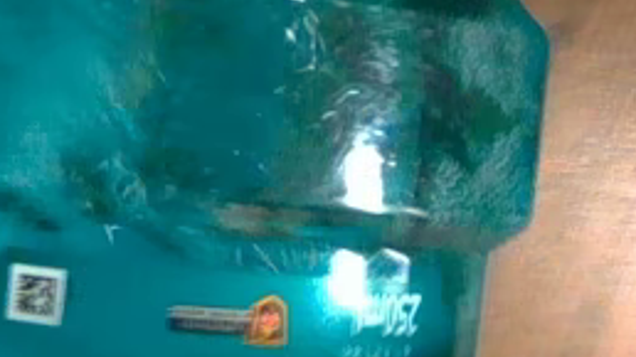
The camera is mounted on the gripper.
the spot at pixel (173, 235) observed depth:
0.079 metres
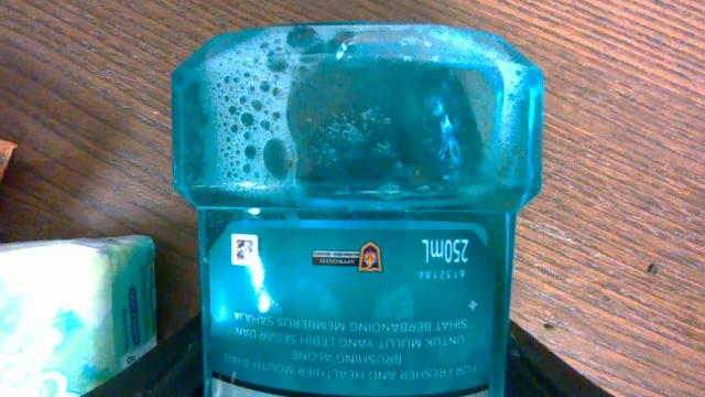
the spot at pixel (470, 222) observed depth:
0.062 metres
